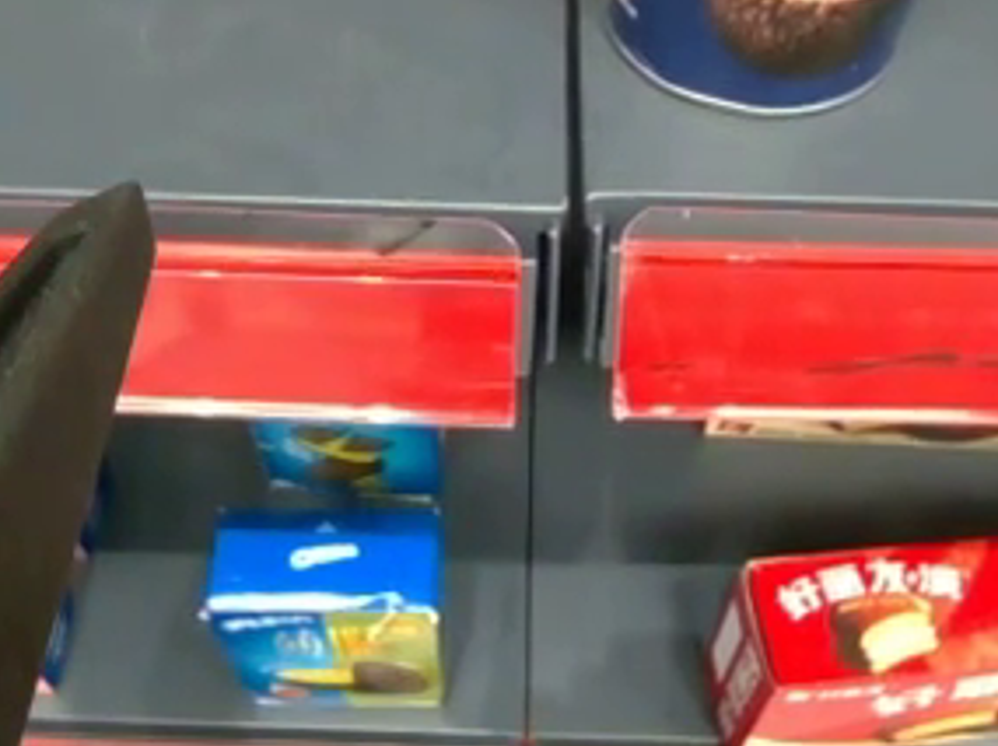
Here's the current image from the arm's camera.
the dark blue cracker box at (323, 600) width, estimated: 9.7 centimetres
line length the dark blue cracker box at (323, 600) to the red box at (891, 646): 24.5 centimetres
